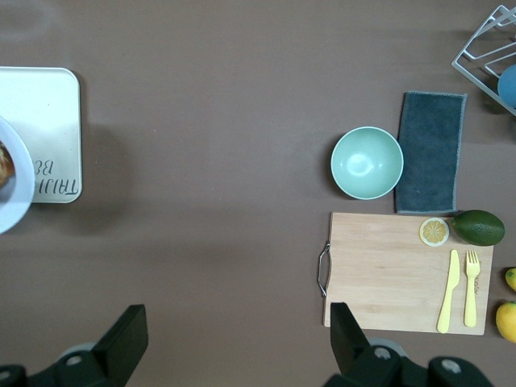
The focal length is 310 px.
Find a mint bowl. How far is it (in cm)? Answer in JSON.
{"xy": [367, 161], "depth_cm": 60.6}
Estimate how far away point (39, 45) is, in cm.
60.9
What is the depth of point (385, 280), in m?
0.625
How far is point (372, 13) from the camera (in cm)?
59.5
